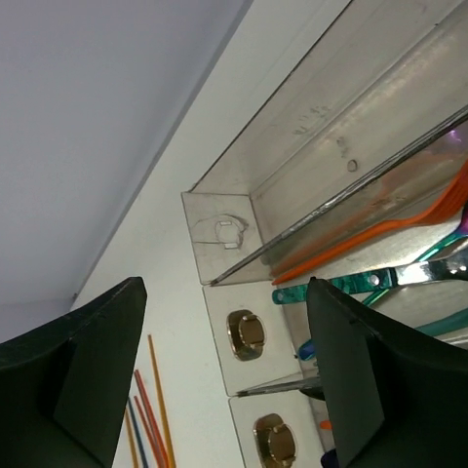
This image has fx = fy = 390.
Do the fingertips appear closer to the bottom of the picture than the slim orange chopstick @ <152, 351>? no
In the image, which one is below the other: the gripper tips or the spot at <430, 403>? the spot at <430, 403>
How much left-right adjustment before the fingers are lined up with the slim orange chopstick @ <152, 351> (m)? left: 0.103 m
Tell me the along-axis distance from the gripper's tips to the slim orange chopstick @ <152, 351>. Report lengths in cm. about 14.9 cm
